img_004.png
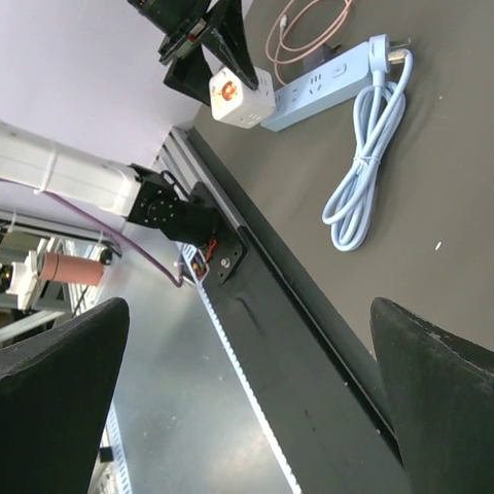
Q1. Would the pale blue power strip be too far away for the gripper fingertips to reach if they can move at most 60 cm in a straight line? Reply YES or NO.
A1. NO

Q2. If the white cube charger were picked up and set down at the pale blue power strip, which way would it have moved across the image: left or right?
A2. right

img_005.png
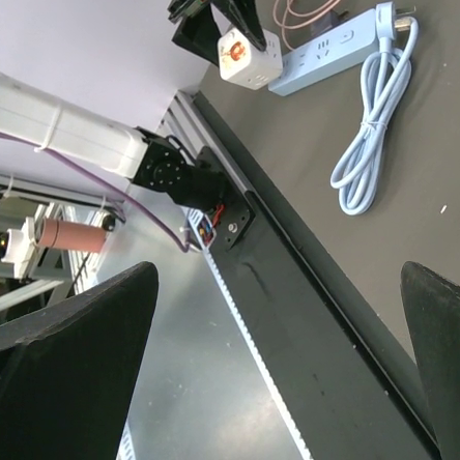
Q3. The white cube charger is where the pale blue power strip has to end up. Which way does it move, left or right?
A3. left

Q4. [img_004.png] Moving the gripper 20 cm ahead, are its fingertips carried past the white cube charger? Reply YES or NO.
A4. NO

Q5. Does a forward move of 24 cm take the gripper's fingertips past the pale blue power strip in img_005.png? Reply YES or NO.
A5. NO

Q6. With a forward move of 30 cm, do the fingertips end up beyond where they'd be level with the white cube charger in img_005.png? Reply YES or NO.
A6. NO

